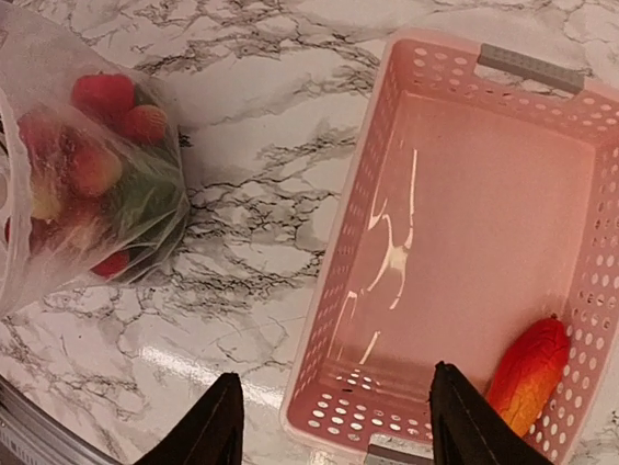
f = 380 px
**To remove the red strawberry near (x=144, y=124) from the shot by discarding one half, right or left, which half goes? Format: JSON**
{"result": "left"}

**To set a sponge in the opposite half of the image from the red strawberry near (x=144, y=124), should the robot put it in the right or left half? Format: JSON**
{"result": "right"}

**After flipping this image so top swaps with bottom, is the pink perforated plastic basket near (x=489, y=218) on the left or right? Format: JSON**
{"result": "right"}

